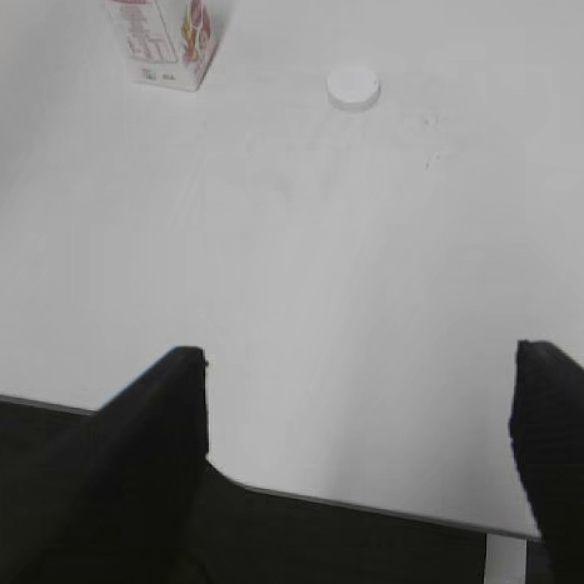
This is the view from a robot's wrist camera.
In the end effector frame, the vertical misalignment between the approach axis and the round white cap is 2 mm up.
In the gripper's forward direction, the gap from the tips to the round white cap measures 384 mm.
